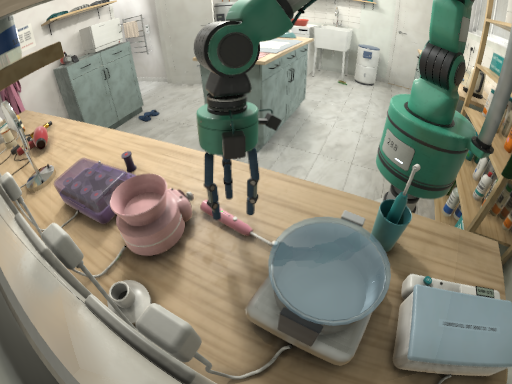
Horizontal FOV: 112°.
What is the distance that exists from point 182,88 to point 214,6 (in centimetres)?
183.2

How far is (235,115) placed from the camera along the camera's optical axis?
37.4 cm

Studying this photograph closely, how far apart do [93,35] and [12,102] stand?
3.741 ft

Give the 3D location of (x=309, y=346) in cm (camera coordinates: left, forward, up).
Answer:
(-8.2, 34.7, -23.8)

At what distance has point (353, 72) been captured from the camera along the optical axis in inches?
162.61

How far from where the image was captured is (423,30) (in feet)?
9.96

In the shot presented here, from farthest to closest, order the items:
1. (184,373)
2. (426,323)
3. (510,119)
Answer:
(510,119) > (426,323) > (184,373)

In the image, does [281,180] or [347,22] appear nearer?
[281,180]

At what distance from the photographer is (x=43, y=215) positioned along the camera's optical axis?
63.5 centimetres

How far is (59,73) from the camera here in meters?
2.08

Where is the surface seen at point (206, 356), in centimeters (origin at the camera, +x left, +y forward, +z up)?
(8.5, 38.1, -28.2)

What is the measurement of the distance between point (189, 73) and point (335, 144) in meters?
2.70

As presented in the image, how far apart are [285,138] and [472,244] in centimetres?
213.2

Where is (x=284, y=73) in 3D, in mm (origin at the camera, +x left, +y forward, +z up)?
(-261, 2212, 1085)

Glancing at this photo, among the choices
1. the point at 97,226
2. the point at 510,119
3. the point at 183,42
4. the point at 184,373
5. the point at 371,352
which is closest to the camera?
the point at 184,373

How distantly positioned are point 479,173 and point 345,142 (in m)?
1.38

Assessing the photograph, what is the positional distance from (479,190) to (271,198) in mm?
1314

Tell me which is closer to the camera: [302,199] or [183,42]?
[302,199]

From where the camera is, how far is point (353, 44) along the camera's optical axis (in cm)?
379.7

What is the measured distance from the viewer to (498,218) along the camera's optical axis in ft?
3.38

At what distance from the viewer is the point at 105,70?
2412mm

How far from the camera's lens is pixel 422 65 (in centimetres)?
62.9
